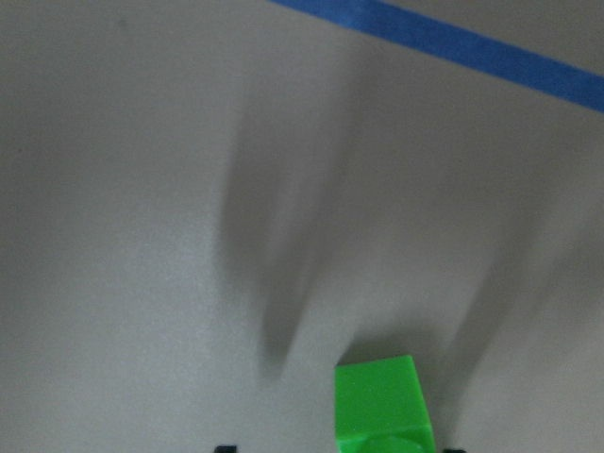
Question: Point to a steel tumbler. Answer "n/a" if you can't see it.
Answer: n/a

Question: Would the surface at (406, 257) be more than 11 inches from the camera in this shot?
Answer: No

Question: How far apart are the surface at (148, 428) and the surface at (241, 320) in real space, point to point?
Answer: 2.7 inches

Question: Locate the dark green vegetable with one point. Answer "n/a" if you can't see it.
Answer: n/a

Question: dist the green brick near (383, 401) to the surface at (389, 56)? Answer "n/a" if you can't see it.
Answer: 4.7 inches

